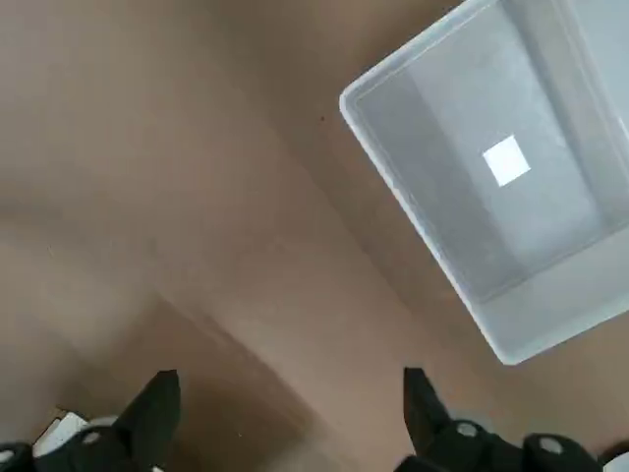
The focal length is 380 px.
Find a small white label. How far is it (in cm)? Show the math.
Pixel: (505, 159)
Opposite edges: (497, 143), (515, 178)
Size in the image = √((515 − 497)² + (178 − 143)²) = 39 px
True size ≈ 4.5 cm
Depth = focal length × true size ÷ size in the image = 380 × 4.5 ÷ 39 = 43.8 cm
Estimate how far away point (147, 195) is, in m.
0.435
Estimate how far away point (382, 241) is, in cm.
44.6
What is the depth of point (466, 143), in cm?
40.5
